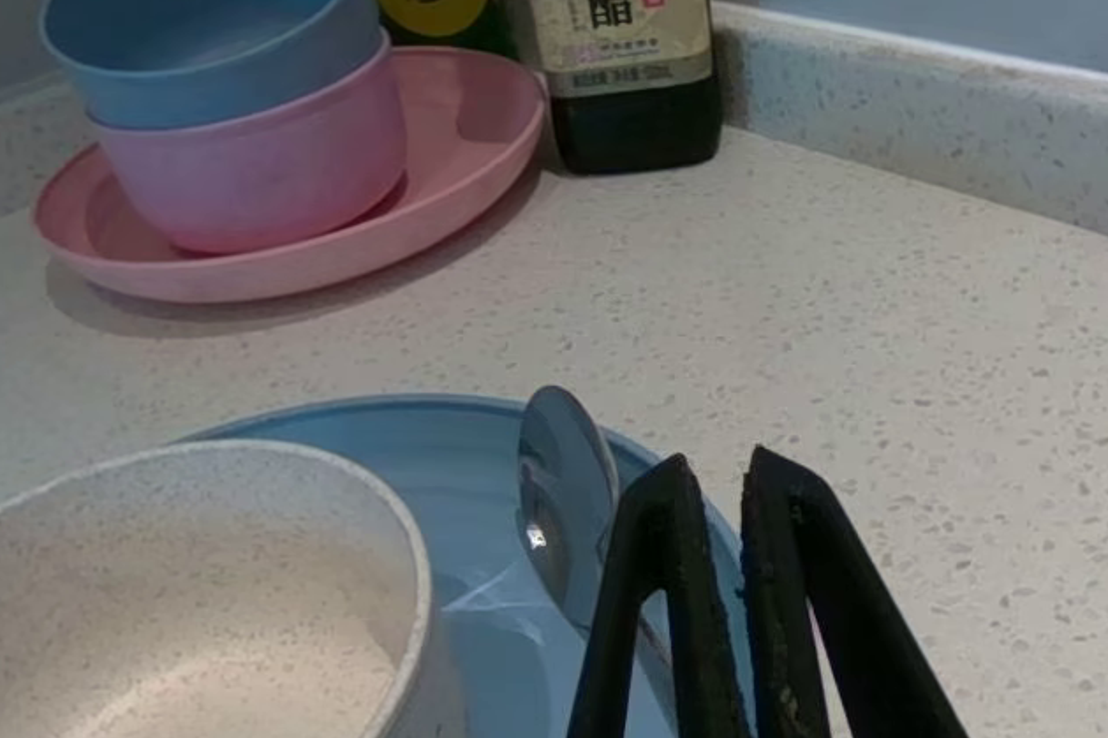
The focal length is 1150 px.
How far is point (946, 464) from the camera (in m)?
0.284
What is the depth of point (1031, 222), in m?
0.369
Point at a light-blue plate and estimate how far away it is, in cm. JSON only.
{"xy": [504, 715], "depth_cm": 23.4}
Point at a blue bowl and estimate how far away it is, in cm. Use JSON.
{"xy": [208, 7], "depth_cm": 43.4}
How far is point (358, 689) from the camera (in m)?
0.233
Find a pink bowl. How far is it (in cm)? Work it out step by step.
Location: (259, 159)
Opposite edges: (132, 201), (404, 121)
Span in the image = √((404 − 132)² + (201 − 121)²) = 284 px
Physical span ≈ 10.0 cm
Depth = focal length × physical span / span in the image = 1150 × 10.0 / 284 = 40.5 cm
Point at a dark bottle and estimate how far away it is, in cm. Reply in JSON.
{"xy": [622, 27], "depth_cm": 40.3}
